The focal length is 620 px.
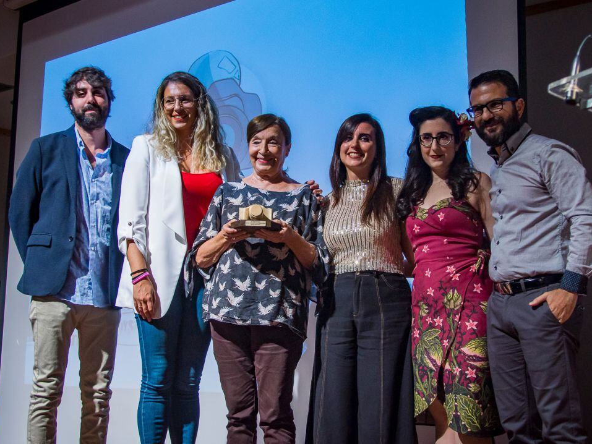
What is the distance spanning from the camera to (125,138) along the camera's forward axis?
3658 mm

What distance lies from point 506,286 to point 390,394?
559mm

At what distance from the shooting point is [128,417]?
11.2 ft

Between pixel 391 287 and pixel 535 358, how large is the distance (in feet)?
1.90

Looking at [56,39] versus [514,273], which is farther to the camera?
[56,39]

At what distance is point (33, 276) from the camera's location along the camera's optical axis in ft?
9.74

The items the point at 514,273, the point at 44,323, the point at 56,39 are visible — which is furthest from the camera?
the point at 56,39

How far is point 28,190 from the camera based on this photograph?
3127 millimetres

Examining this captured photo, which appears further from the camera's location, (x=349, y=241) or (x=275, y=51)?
(x=275, y=51)

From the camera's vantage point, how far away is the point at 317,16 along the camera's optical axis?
10.5 ft

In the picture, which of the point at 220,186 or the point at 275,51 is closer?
the point at 220,186

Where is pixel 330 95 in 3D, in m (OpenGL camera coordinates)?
(0.17, 0.62, -3.05)

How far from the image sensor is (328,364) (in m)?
2.29

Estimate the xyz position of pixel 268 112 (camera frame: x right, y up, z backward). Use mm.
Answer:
(-146, 575, -3253)

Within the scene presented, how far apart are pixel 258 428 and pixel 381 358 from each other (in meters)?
1.03

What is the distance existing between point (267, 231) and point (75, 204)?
1.32 m

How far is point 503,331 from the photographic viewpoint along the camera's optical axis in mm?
2011

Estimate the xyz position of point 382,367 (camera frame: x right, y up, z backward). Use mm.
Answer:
(309, -519, -2206)

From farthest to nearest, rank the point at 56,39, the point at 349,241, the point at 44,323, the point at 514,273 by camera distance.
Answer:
the point at 56,39
the point at 44,323
the point at 349,241
the point at 514,273

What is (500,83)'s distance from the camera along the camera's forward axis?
221 centimetres

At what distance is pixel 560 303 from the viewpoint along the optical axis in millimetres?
1868

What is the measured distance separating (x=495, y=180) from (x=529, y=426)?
0.83 m

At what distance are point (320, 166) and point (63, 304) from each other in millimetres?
1386
